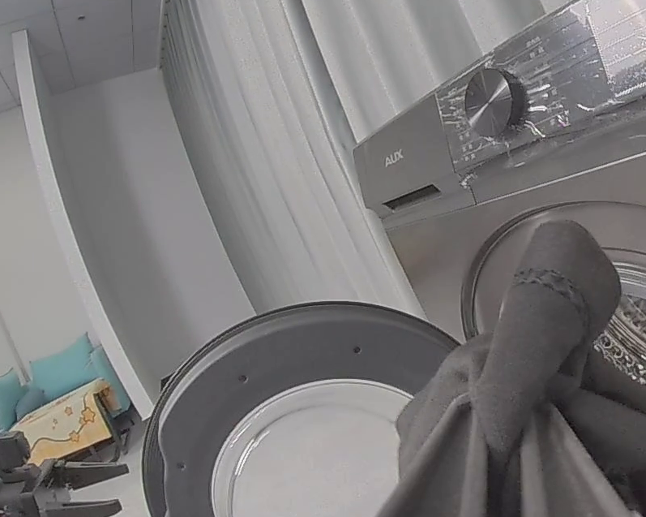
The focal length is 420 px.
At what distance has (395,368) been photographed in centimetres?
50.2

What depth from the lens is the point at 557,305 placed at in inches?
2.98

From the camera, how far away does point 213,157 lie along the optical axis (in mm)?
3329

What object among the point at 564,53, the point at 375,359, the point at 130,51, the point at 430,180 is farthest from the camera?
the point at 130,51

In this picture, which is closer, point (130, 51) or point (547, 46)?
point (547, 46)

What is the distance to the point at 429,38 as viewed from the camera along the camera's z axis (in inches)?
34.81

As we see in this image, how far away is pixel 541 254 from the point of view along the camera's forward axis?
8.5 cm

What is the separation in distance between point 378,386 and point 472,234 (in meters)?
0.211

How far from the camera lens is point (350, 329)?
49.7cm

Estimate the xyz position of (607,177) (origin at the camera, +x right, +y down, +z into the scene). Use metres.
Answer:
(0.206, -0.055, 0.257)

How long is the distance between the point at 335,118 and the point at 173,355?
131.30 inches

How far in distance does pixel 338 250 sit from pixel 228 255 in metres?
2.644

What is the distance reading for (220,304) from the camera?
4241 millimetres

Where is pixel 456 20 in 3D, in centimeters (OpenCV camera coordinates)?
(28.6, -56.3, 86.4)

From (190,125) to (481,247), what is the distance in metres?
3.742

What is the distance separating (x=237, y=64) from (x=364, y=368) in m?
1.985

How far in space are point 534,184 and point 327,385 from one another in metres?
0.322

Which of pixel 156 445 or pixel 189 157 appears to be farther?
pixel 189 157

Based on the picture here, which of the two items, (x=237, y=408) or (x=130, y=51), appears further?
(x=130, y=51)

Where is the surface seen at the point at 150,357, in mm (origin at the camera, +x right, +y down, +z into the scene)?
(-1598, 909, 4021)

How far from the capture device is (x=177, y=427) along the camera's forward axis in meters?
0.489

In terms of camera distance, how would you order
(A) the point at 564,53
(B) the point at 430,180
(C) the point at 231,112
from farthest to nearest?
1. (C) the point at 231,112
2. (B) the point at 430,180
3. (A) the point at 564,53

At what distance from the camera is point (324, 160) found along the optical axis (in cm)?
158.3
